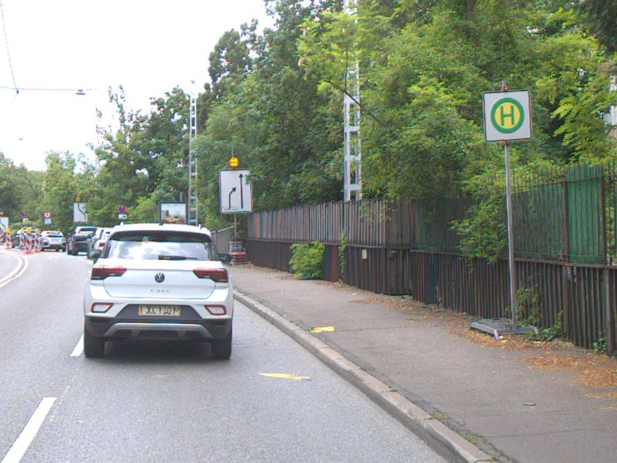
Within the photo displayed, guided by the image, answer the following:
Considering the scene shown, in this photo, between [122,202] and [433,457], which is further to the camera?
[122,202]

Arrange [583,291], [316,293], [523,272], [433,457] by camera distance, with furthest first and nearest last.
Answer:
[316,293] > [523,272] > [583,291] > [433,457]

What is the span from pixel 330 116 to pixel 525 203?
62.9 feet

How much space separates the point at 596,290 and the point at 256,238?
26.7m

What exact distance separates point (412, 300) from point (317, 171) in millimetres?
14492

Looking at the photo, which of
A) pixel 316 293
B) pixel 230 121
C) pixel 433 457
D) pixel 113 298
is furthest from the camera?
pixel 230 121

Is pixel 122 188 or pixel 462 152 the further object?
pixel 122 188

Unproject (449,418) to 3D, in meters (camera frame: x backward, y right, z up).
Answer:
(-7.89, 1.08, -1.38)

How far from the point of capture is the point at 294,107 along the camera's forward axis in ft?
120

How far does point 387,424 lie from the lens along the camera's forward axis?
8.26 m

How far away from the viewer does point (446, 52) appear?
17220 millimetres

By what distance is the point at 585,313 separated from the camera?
1166 centimetres

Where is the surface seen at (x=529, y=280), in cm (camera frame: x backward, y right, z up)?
(-1283, 276, -58)

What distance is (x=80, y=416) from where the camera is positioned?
8.18 m

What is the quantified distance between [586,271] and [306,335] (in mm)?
4151

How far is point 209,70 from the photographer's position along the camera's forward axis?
74260 millimetres

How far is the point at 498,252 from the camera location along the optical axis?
14.4 metres

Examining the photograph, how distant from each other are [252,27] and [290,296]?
53.5 ft

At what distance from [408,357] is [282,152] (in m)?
27.6

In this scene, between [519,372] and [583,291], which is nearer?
[519,372]

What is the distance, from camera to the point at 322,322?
15.5 metres

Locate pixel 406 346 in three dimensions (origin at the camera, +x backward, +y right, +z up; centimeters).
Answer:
(-1214, 117, -131)

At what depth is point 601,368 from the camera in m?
9.95
